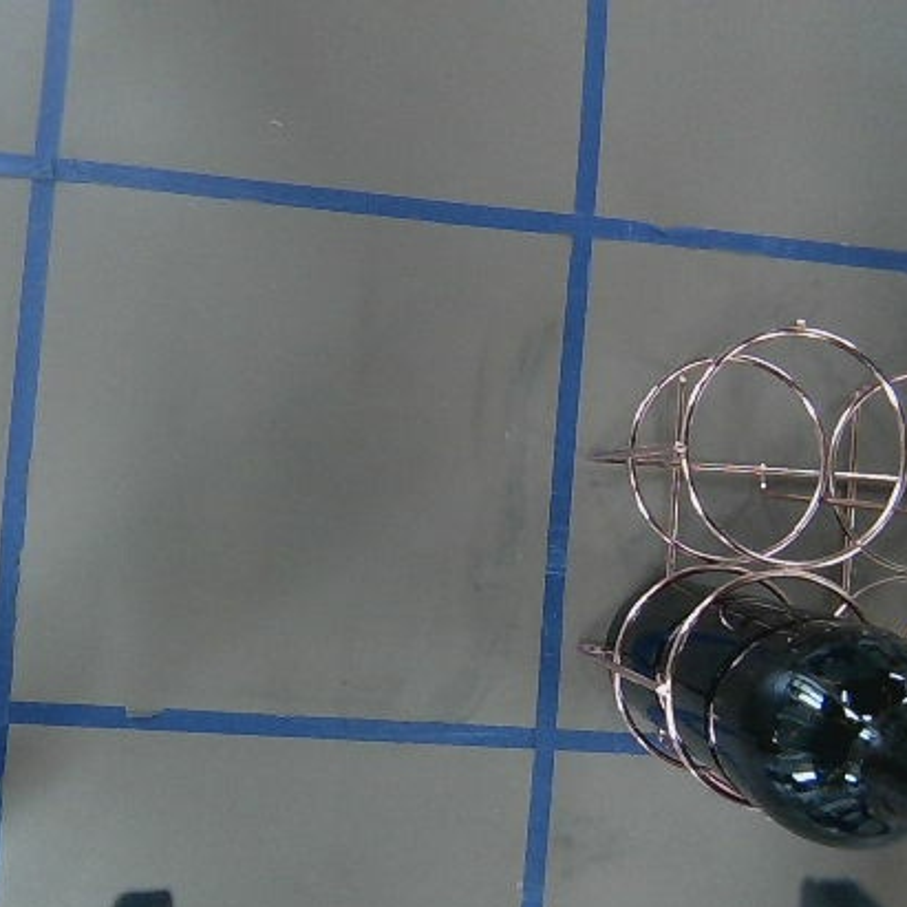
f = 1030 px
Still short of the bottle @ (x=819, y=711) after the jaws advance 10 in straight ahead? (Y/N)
N
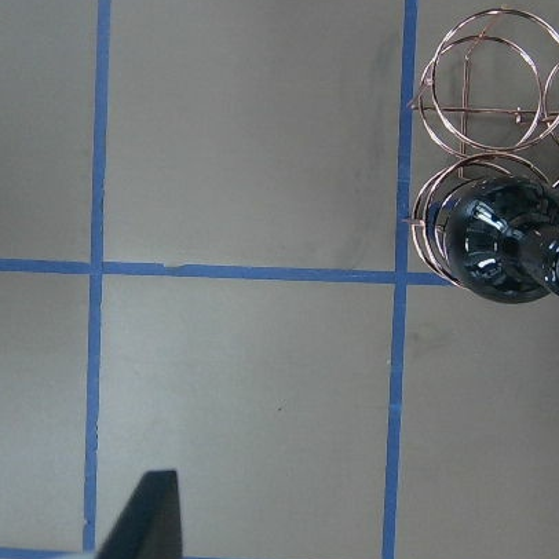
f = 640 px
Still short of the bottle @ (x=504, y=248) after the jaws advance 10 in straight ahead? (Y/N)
N
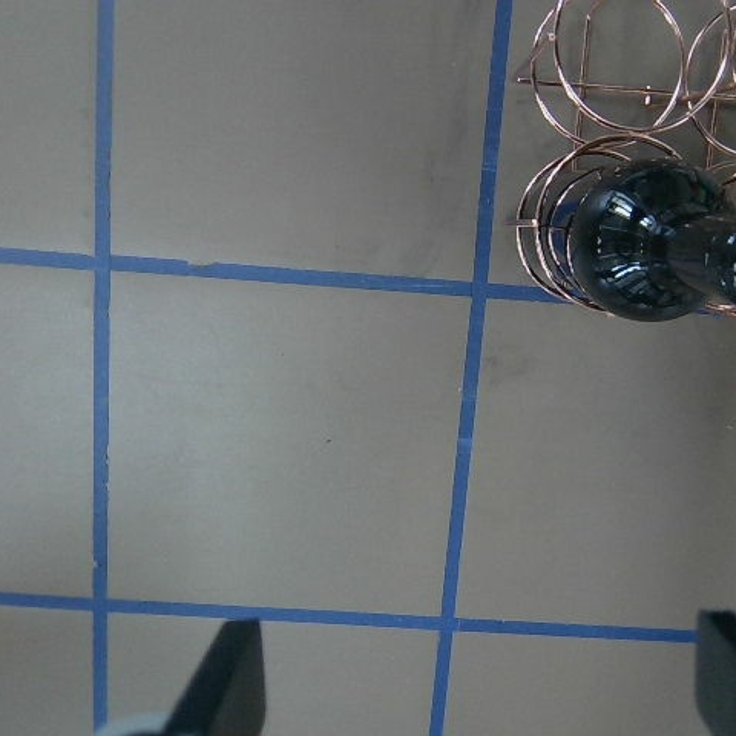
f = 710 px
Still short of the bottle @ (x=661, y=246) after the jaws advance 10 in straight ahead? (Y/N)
N
